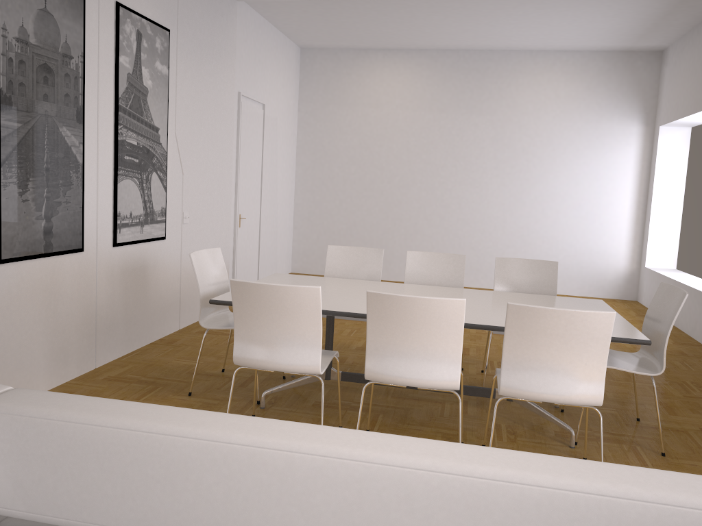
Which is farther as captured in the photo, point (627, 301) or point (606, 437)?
point (627, 301)

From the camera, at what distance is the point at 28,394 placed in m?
1.54

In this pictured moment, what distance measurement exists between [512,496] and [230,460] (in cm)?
60

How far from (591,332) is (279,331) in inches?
58.7

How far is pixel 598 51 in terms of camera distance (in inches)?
336

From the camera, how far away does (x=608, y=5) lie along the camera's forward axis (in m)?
6.55

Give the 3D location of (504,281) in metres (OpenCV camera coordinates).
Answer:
(1.20, 0.25, 4.75)

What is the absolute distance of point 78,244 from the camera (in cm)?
412

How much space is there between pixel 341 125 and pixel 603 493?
28.0ft

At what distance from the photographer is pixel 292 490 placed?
130cm

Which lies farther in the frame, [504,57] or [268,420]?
[504,57]

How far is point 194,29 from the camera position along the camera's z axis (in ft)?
18.3

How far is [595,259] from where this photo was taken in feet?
28.9

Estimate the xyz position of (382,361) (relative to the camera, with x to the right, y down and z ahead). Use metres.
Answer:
(0.16, 0.55, 3.01)

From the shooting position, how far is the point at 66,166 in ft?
12.9

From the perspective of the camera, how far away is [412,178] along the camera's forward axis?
922 centimetres

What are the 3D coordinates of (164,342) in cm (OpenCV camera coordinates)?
(-161, 79, 525)

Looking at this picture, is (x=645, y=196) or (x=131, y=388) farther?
(x=645, y=196)

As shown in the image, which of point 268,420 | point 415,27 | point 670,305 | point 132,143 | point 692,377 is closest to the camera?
point 268,420

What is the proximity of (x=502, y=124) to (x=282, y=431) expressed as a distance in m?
8.19

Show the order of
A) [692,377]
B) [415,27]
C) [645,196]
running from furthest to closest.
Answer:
[645,196], [415,27], [692,377]

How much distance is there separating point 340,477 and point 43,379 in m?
3.28

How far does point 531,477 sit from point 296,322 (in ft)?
6.36
